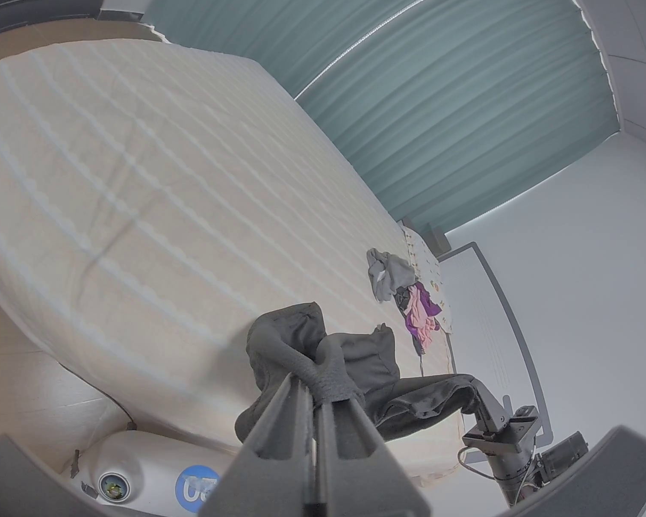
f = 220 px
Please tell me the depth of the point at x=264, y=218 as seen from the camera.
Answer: 18 inches
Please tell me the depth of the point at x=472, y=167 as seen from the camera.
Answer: 60 inches
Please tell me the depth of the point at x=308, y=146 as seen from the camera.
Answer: 36 inches
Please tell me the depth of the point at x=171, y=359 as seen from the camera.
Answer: 9 inches
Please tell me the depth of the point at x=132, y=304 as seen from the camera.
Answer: 8 inches
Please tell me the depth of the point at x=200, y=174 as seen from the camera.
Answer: 15 inches
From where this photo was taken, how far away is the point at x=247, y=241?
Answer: 16 inches
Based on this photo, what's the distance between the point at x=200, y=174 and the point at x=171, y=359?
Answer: 13 inches
